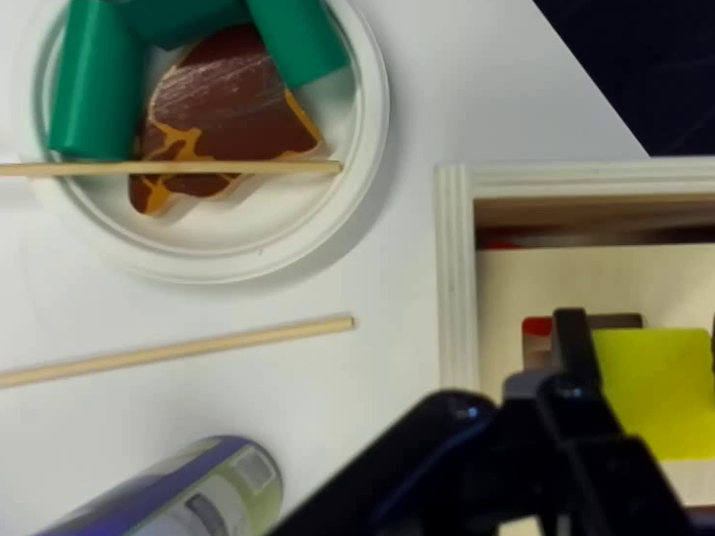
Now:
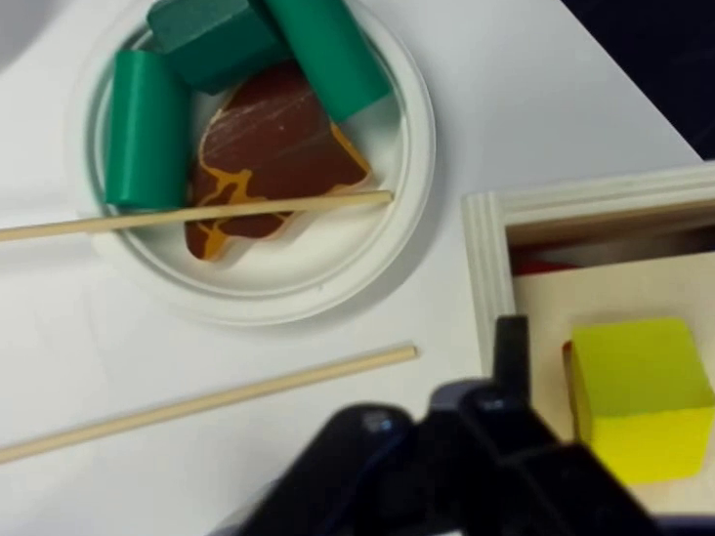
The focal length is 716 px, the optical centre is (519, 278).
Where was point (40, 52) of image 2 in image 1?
out of view
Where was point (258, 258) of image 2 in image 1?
[201, 217]
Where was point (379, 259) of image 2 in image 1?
[322, 228]
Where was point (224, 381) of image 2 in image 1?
[157, 338]
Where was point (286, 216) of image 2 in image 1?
[233, 177]
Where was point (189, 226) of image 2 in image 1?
[132, 179]
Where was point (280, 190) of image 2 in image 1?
[229, 152]
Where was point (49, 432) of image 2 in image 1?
out of view
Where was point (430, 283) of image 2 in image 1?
[373, 257]
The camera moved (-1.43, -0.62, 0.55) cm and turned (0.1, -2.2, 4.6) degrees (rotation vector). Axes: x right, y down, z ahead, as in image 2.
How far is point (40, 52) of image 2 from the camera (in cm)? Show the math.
Match in image 1: out of view, so can't triangulate
Depth ~ 31.4 cm
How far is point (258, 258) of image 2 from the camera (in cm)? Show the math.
Match in image 1: (201, 217)
Lens distortion: small
With the camera's turn undone = (201, 217) rotated by (-0.1, 2.2, -4.6) degrees = (230, 243)
Disparity in x = 230 - 258 = -28 px
Pixels from centre = 230 - 519 = -289 px
Depth = (focal length * move right - pixels from centre * move ahead) / disparity = (716 * (-1.43) - (-289) * 0.55) / (-28) = (-1023.88 - (-158.95)) / (-28) = -864.93 / (-28) = 30.9 cm
